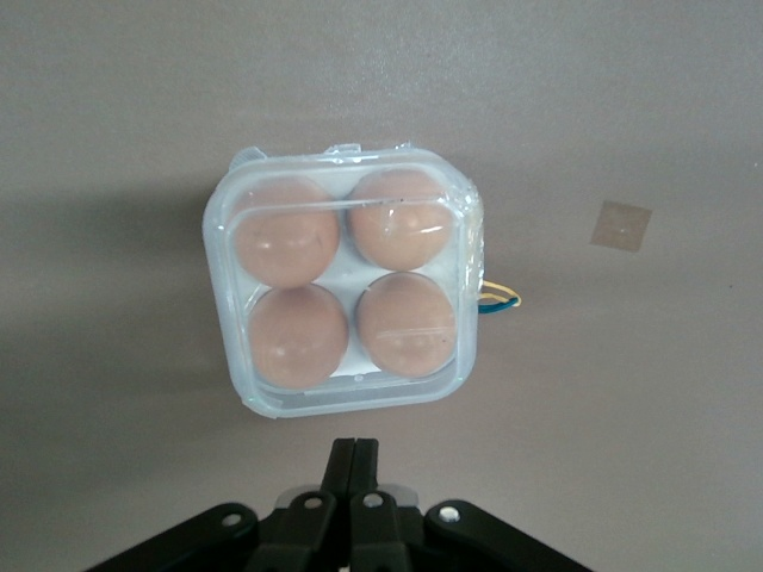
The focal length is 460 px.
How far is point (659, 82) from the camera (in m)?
0.225
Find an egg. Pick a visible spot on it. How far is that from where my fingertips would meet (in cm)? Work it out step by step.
Where the fingertips would meet: at (356, 465), depth ~ 16.4 cm
Egg: at (403, 312), depth ~ 18.9 cm
Forward = object depth - fingertip depth = 18.9 - 16.4 = 2.5 cm
Right of the fingertips ~ 1.8 cm
Down from the fingertips ~ -5.3 cm
Straight-line distance = sqrt(forward**2 + right**2 + down**2) = sqrt(2.5**2 + 1.8**2 + (-5.3)**2) = 6.1 cm
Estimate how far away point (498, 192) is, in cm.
23.1
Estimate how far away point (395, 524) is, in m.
0.107
